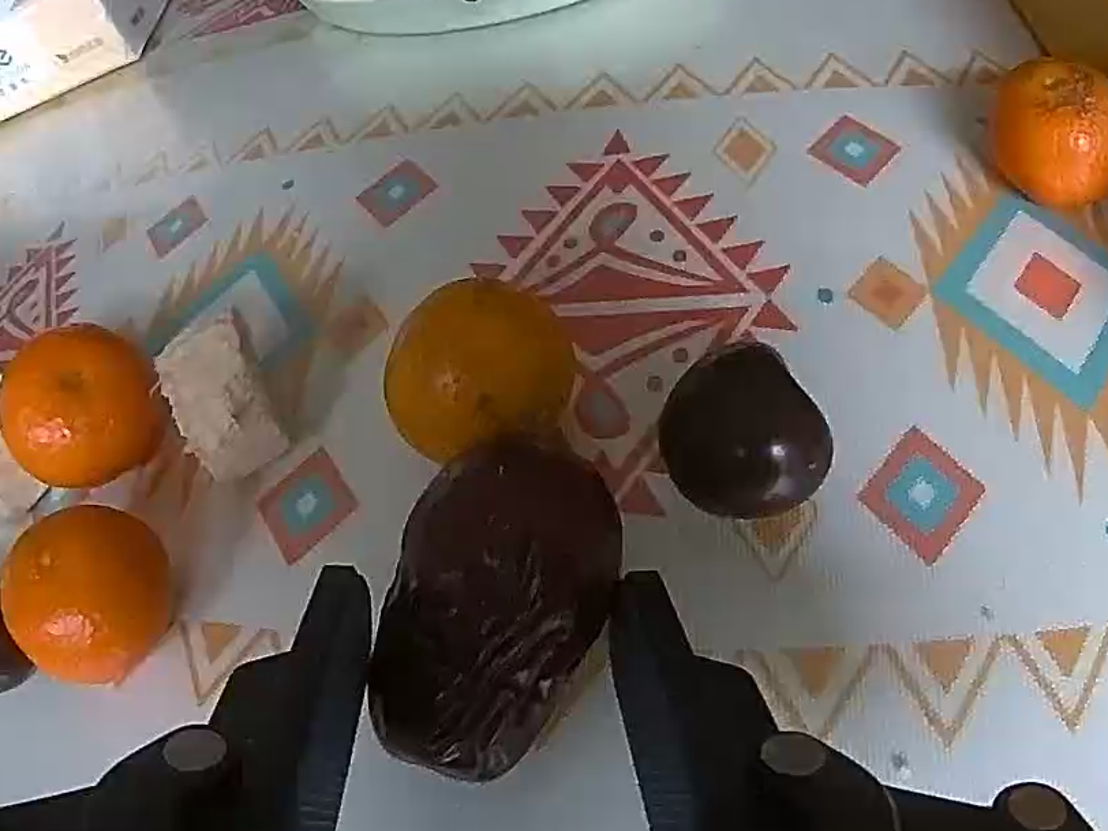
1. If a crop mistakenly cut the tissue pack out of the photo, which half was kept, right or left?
Right.
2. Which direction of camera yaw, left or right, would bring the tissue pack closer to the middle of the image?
Left.
